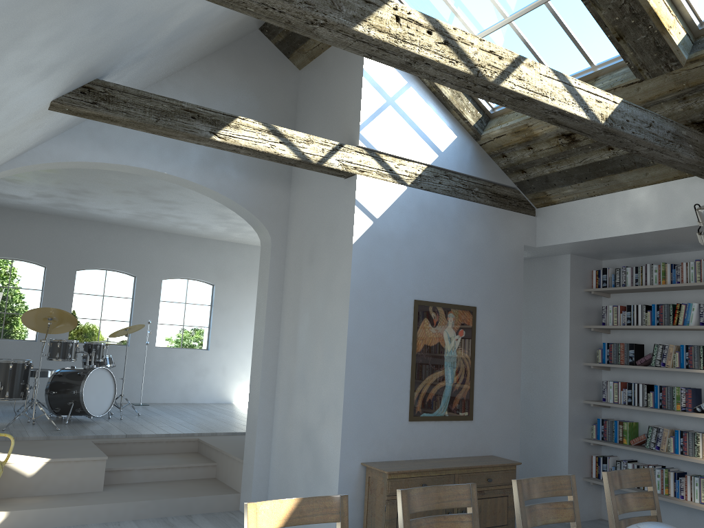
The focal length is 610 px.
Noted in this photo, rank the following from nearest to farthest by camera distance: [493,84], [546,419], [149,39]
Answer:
[493,84]
[149,39]
[546,419]

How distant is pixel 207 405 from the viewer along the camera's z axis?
10382 mm

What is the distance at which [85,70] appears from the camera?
12.3 ft

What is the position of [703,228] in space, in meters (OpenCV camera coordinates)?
(2.88, -0.29, 4.99)

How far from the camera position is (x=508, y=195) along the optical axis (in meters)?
6.15

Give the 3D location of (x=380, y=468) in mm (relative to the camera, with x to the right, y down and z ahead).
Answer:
(222, 1594, 4751)

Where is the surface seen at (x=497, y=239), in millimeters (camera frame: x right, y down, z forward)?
(1428, -240, 5987)

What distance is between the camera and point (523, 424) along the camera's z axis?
6.81 meters

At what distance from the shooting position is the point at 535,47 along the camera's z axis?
507 cm

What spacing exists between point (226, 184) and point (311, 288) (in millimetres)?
1323

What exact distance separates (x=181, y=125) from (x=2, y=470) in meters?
3.25

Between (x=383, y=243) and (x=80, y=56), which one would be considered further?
(x=383, y=243)

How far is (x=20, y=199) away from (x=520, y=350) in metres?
7.18

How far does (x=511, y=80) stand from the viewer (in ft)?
11.1

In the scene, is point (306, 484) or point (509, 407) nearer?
point (306, 484)

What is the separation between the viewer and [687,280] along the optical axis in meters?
5.82

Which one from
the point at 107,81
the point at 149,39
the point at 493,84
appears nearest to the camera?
the point at 493,84

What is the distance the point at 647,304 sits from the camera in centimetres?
632

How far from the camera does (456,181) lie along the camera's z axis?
19.0ft

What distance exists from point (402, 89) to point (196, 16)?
79.7 inches

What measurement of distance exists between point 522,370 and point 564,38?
12.0 ft

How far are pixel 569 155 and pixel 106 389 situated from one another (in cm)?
626

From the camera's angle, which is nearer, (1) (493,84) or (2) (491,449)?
(1) (493,84)
